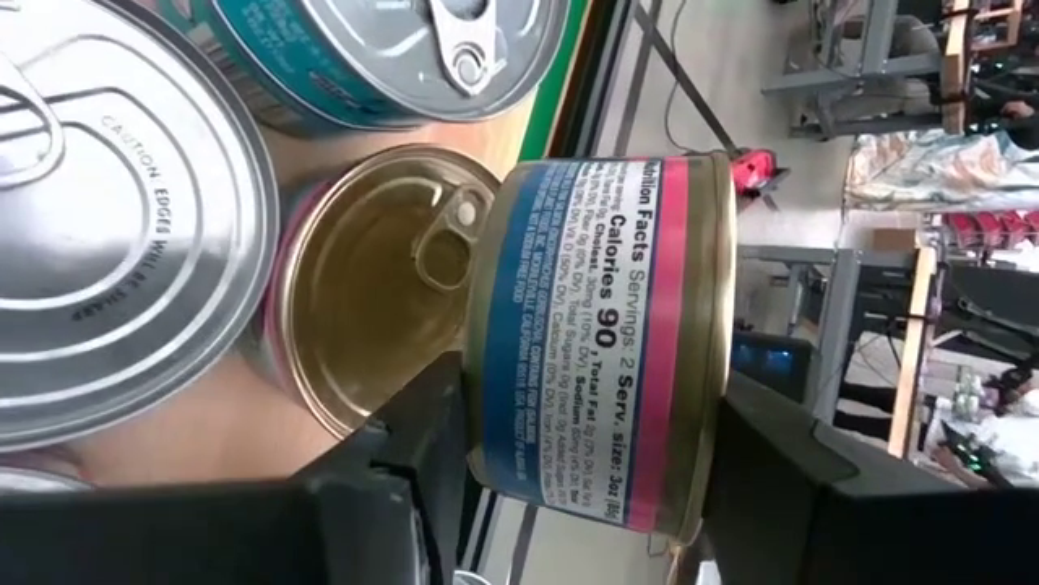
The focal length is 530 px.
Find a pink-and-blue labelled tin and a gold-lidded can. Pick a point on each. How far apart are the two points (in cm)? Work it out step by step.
Pink-and-blue labelled tin: at (604, 340), depth ≈ 8.6 cm
Gold-lidded can: at (382, 285), depth ≈ 14.1 cm
Offset in the image plane ≈ 5.1 cm
Depth offset = 14.1 - 8.6 = 5.5 cm
Distance = sqrt(offset in the image plane^2 + depth offset^2) = sqrt(5.1^2 + 5.5^2) = 7.5 cm
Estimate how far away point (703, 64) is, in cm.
225.1
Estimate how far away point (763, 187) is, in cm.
182.5
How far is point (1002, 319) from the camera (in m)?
2.435
